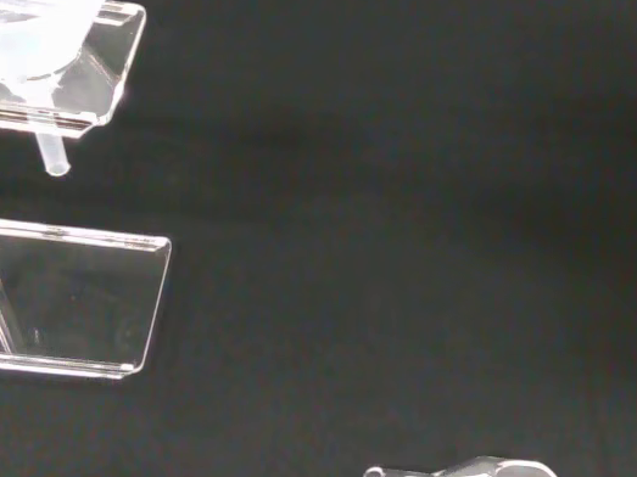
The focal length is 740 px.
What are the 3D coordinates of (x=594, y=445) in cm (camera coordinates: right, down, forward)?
(15.8, 11.9, 42.4)

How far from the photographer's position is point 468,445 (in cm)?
41.6

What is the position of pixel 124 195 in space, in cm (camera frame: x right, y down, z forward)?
(-12.8, -2.9, 50.0)

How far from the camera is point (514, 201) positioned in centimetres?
53.7

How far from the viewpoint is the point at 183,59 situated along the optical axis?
592mm

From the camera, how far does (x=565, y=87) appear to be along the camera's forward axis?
0.626 m

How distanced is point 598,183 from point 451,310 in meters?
0.178

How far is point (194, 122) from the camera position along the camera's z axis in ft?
1.804

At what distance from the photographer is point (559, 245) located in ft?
1.690

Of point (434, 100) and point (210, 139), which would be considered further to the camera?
point (434, 100)

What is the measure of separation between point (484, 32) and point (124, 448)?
0.469 metres

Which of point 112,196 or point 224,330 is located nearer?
point 224,330

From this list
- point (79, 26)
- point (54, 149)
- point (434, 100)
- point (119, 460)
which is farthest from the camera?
point (434, 100)

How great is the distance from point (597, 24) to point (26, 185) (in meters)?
0.516

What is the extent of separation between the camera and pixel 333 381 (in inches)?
16.99

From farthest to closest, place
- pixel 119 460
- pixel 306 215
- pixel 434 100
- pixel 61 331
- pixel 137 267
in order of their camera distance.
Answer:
1. pixel 434 100
2. pixel 306 215
3. pixel 137 267
4. pixel 61 331
5. pixel 119 460

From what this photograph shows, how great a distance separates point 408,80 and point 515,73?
0.319ft

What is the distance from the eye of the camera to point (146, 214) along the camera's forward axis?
492mm

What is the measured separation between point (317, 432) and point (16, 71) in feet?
0.786

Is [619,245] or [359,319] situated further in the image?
[619,245]

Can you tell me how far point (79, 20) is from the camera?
27.9 cm

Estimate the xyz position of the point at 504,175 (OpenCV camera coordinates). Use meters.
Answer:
(0.139, -0.047, 0.552)

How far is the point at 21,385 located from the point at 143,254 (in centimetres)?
10.4
